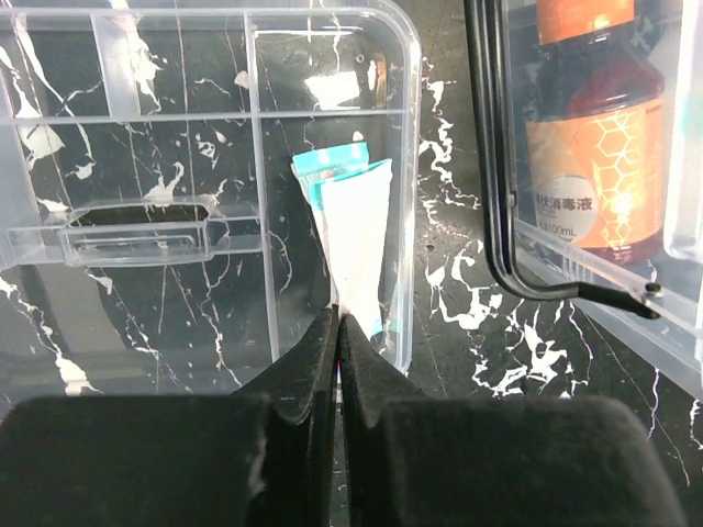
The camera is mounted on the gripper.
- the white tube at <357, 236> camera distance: 13.3 cm
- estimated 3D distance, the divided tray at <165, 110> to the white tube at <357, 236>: 9.2 cm
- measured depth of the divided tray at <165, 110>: 16.2 cm
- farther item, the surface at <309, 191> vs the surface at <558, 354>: the surface at <558, 354>
